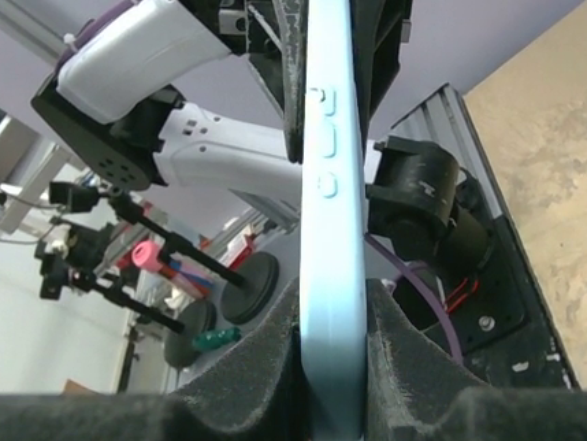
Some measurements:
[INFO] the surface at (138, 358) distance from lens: 2938 millimetres
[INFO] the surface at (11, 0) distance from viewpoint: 696 millimetres
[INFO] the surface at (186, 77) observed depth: 779 millimetres
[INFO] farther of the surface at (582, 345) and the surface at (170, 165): the surface at (170, 165)
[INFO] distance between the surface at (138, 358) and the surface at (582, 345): 2737 millimetres
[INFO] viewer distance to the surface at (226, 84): 780 millimetres
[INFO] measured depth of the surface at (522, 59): 691 millimetres
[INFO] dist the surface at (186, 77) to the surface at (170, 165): 276 millimetres
